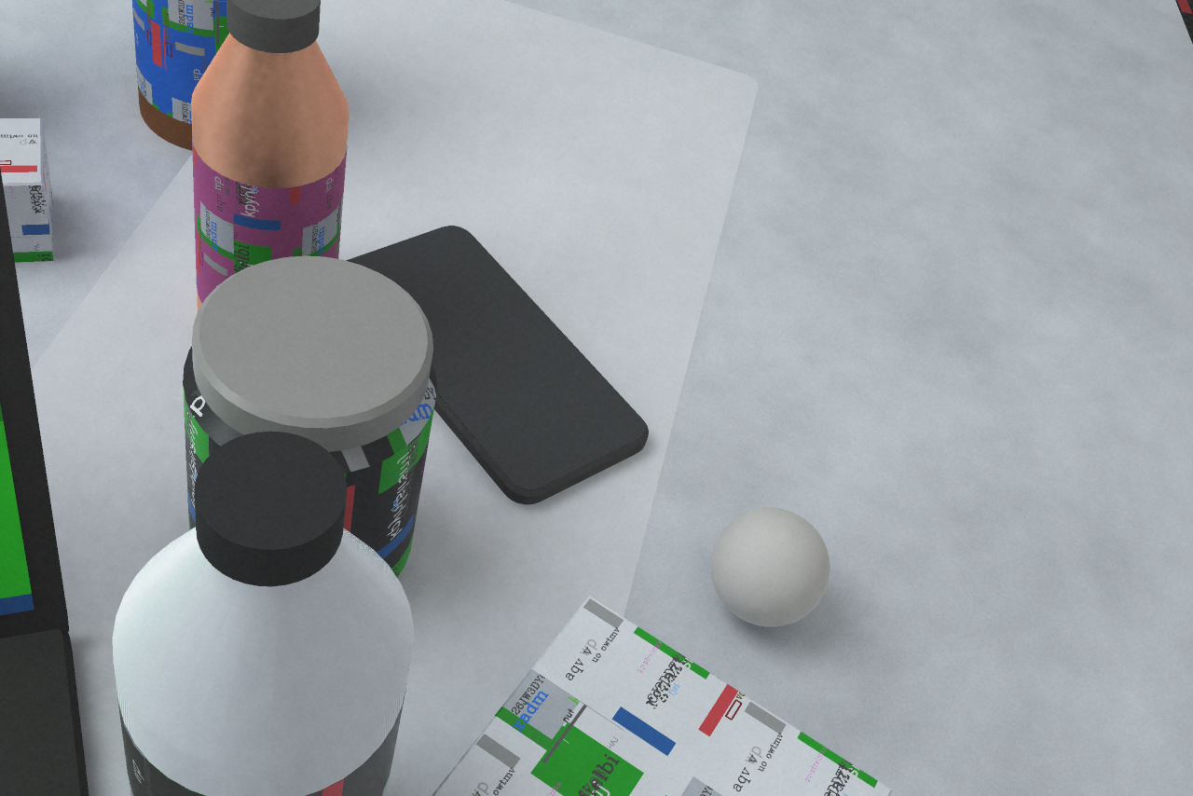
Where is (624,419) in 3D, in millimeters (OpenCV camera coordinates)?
(11, 9, 535)

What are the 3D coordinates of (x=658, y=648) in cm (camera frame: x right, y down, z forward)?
(2.0, 7.9, 42.3)

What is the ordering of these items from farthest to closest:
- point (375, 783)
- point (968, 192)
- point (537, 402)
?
point (968, 192) > point (537, 402) > point (375, 783)

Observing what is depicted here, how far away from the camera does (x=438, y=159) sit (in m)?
0.632

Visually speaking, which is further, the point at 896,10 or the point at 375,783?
the point at 896,10

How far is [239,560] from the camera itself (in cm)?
26.4

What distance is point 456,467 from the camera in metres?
0.512

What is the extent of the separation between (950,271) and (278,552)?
18.32 inches

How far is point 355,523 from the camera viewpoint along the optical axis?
1.362ft

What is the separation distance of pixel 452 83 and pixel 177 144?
144mm

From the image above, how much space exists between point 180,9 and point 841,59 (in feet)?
1.240

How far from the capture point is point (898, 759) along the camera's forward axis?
18.35 inches

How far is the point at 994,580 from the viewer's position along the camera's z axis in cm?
52.9

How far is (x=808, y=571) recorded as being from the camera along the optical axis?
1.526 ft

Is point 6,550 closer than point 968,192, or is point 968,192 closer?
point 6,550

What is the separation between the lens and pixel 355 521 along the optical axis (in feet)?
1.360

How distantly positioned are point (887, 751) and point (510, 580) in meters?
0.146
